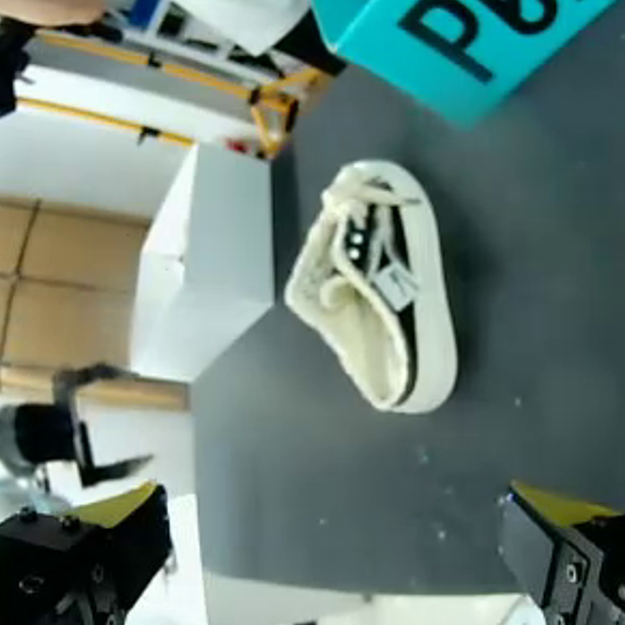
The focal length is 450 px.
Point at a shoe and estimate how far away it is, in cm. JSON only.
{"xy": [368, 291], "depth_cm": 34.2}
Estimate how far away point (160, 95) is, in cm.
194.5
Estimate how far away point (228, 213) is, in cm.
67.1
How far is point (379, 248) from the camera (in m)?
0.372
